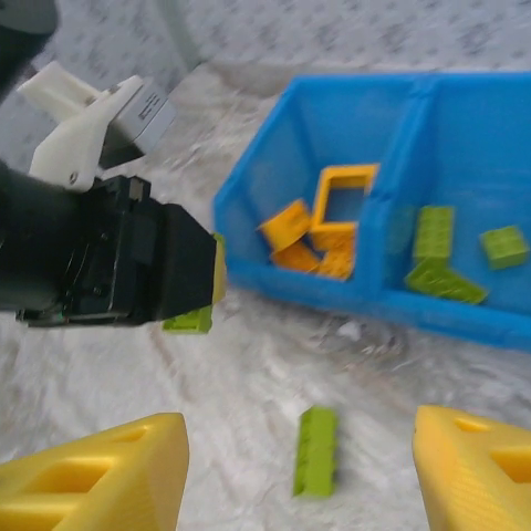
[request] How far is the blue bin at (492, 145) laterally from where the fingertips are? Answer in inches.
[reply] Best guess: 8.1 inches to the right.
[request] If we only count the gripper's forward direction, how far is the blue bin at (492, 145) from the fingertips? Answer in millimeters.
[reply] 387 millimeters along the approach axis.
